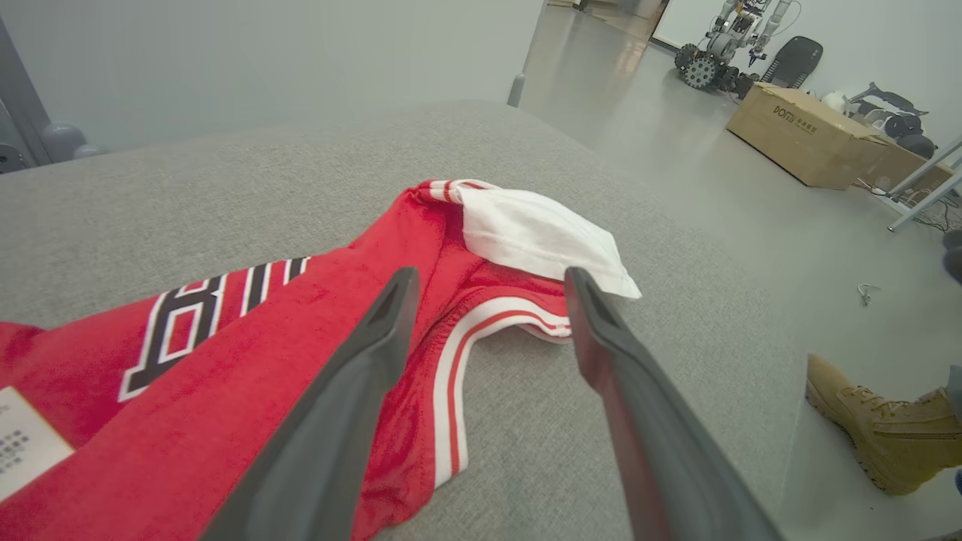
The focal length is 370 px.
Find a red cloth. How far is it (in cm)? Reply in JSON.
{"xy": [249, 338], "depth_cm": 14.2}
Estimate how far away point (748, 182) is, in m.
1.621
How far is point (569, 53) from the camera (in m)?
2.589
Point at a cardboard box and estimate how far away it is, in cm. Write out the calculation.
Location: (812, 134)
Edges: (741, 104), (865, 170)
Span in the image = √((865 − 741)² + (170 − 104)²) = 140 px
Actual span ≈ 67.8 cm
Depth = focal length × actual span ÷ span in the image = 370 × 67.8 ÷ 140 = 179.2 cm
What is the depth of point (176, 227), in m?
0.209
